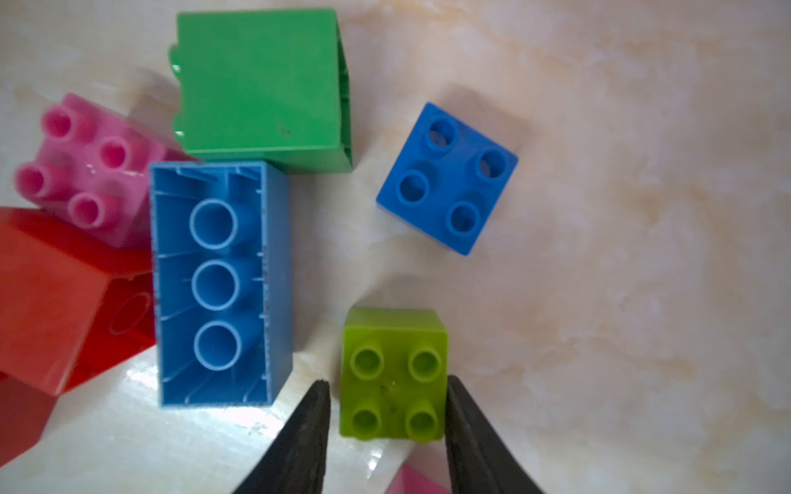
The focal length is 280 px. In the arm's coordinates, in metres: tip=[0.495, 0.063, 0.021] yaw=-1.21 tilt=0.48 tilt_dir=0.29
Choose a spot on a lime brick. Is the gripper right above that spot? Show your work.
Lime brick: at (394, 371)
Spot straight below the gripper: (387, 395)
Gap right in the picture ≈ 0.000 m
Gap up in the picture ≈ 0.013 m
Picture right, in the arm's axes = (cos(yaw), sin(yaw)) = (cos(-1.21), sin(-1.21)) = (0.353, -0.936)
Picture up, in the arm's axes = (-sin(yaw), cos(yaw)) = (0.936, 0.353)
Move = gap right · picture right + gap up · picture up = 0.000 · (0.353, -0.936) + 0.013 · (0.936, 0.353) = (0.012, 0.005) m
Goal = tip + move = (0.495, 0.063) + (0.012, 0.005) = (0.507, 0.068) m
Length of the move = √(0.012² + 0.005²) = 0.013 m
Lined up (within 0.02 m)? 0.013 < 0.02, so yes
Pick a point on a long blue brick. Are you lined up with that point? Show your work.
Long blue brick: at (220, 283)
Spot straight below the gripper: (387, 395)
Gap right in the picture ≈ -0.050 m
Gap up in the picture ≈ 0.037 m
Picture right, in the arm's axes = (cos(yaw), sin(yaw)) = (cos(-1.21), sin(-1.21)) = (0.353, -0.936)
Picture up, in the arm's axes = (-sin(yaw), cos(yaw)) = (0.936, 0.353)
Move = gap right · picture right + gap up · picture up = -0.050 · (0.353, -0.936) + 0.037 · (0.936, 0.353) = (0.017, 0.060) m
Goal = tip + move = (0.495, 0.063) + (0.017, 0.060) = (0.512, 0.123) m
Length of the move = √(0.017² + 0.060²) = 0.062 m
Lined up (within 0.02 m)? 0.062 ≥ 0.02, so no
